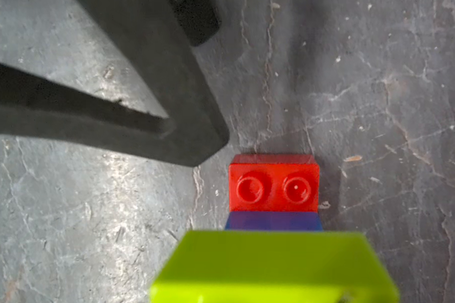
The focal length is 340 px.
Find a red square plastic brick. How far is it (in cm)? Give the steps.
Location: (272, 181)
Edges: (229, 183), (319, 183)
Apparent size = 319 - 229 = 90 px
Actual size ~ 3.2 cm
Distance = focal length * actual size / apparent size = 340 * 3.2 / 90 = 12.1 cm
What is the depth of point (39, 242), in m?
0.144
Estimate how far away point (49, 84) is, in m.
0.070
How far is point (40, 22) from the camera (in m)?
0.135
